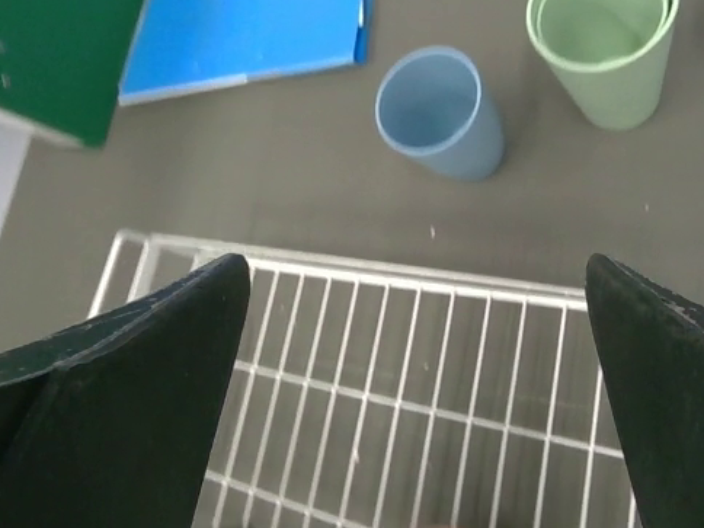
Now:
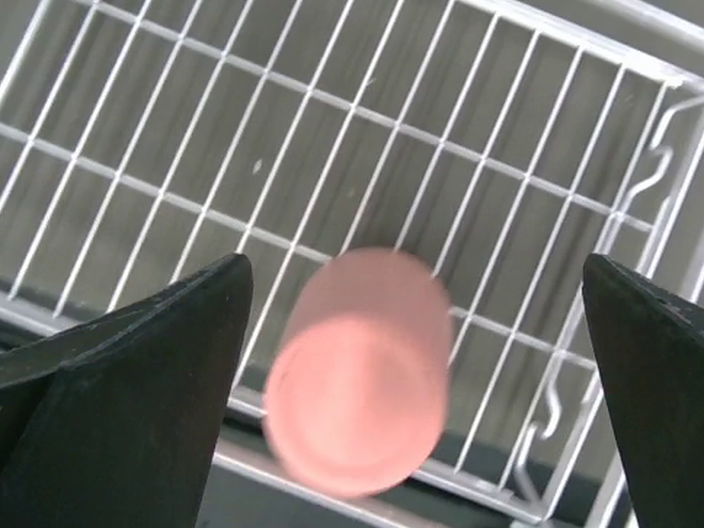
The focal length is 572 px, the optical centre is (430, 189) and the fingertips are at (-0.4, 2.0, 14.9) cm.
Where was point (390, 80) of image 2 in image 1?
[421, 372]
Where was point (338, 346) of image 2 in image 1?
out of view
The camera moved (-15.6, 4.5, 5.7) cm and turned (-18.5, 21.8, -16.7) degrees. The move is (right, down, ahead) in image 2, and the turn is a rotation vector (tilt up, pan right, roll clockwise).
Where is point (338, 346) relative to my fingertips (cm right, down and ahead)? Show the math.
Same point in image 1: out of view, so can't triangulate
Estimated depth ≈ 18.8 cm
Right of the camera = (x − centre x) × depth ÷ focal length = (338 − 430) × 18.8 ÷ 572 = -3.0 cm
Down from the camera = (y − centre y) × depth ÷ focal length = (346 − 189) × 18.8 ÷ 572 = 5.2 cm
From the fingertips = (right, down, depth) − fingertips = (-3.0, 5.2, 18.8) − (-0.4, 2.0, 14.9) = (-2.6, 3.2, 3.9) cm
Between the fingers? no
